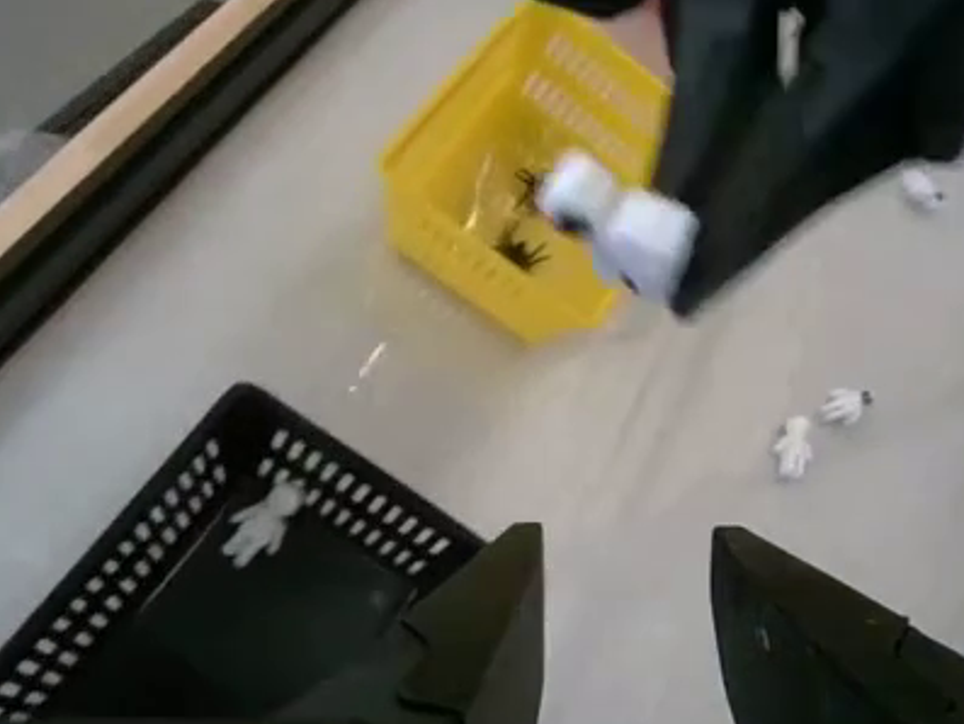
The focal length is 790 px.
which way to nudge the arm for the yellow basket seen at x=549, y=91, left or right left
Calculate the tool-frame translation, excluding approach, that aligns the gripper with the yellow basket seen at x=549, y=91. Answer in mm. left 17 millimetres and up 79 millimetres
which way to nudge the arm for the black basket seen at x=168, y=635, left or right left
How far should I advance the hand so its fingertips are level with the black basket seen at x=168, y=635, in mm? approx. 135 millimetres
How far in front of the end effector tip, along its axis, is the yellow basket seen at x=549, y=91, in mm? approx. 354 millimetres
